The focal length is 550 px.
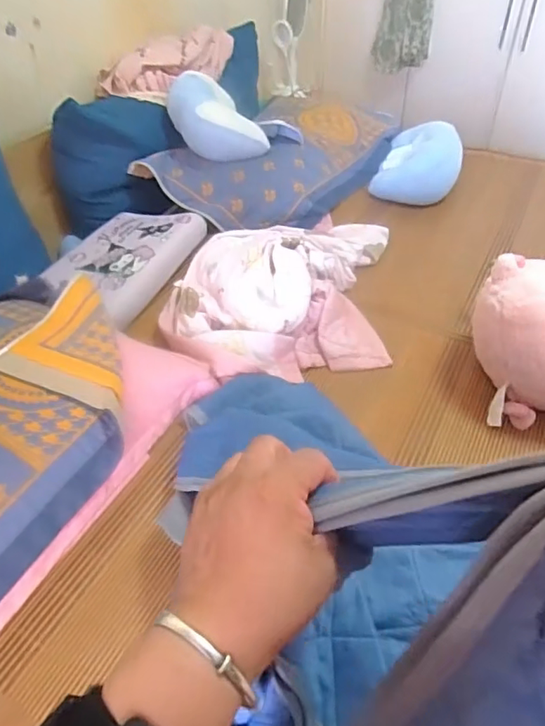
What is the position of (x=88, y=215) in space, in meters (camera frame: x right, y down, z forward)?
(-0.450, -0.361, 1.337)

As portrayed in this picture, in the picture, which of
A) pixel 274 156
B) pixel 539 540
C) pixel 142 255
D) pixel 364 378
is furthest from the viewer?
pixel 274 156

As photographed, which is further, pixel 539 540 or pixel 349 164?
pixel 349 164

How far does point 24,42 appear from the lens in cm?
120.3

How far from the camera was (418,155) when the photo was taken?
4.740 ft

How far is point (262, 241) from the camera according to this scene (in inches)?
42.92

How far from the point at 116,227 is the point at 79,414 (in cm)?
61.7

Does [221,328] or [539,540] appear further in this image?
[221,328]

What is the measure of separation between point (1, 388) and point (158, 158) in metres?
0.75

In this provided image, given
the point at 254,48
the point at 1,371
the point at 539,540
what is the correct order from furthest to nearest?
1. the point at 254,48
2. the point at 1,371
3. the point at 539,540

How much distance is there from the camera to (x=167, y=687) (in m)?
0.23

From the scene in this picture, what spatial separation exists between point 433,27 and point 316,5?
488mm

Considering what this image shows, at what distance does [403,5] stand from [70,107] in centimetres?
165.1

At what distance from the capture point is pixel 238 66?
164.9cm

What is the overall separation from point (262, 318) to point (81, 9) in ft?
3.16

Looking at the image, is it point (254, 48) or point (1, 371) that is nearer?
point (1, 371)

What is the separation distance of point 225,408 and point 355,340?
291 mm

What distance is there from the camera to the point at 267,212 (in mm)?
1287

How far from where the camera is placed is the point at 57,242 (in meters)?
1.30

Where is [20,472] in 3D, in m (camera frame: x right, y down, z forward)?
(-0.326, 0.142, 0.708)

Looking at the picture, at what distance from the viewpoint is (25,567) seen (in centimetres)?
66.8

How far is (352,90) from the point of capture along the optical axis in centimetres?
245.9

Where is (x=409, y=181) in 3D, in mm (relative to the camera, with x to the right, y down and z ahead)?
(351, -465, 1400)
